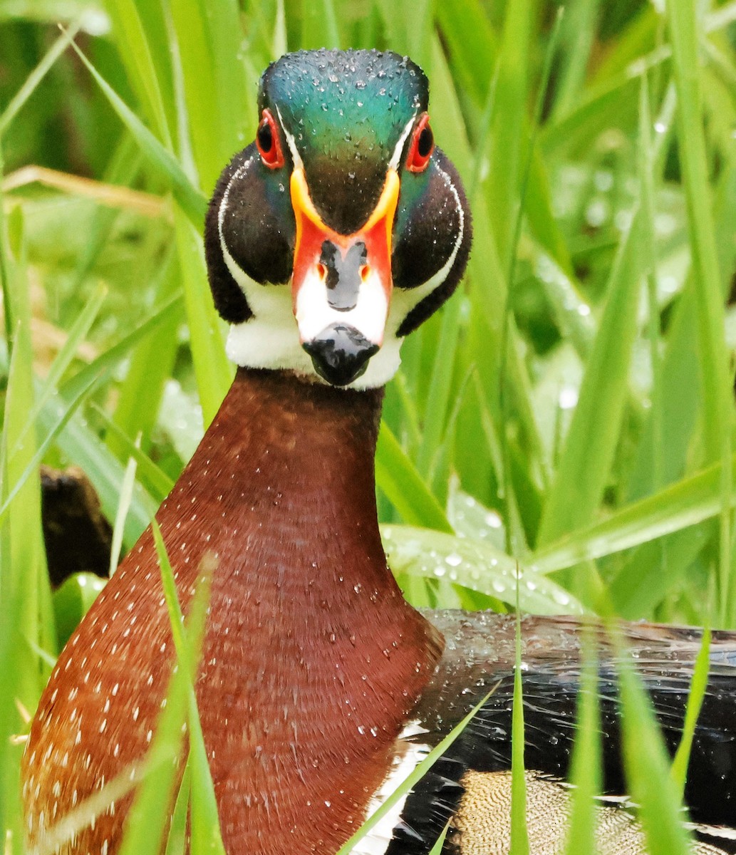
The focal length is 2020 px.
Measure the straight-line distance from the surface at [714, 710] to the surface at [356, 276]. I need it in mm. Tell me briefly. Just about 94 mm.
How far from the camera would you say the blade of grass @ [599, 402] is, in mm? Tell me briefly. Close to 414 mm.
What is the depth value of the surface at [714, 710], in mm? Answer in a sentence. It's about 336 mm away.
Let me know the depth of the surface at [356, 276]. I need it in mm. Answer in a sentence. The depth is 315 mm.
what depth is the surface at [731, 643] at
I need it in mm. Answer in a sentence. The depth is 361 mm.
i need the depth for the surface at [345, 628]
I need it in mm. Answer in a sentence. That's 335 mm.
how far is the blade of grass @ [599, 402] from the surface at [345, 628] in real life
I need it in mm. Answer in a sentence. It's about 102 mm.
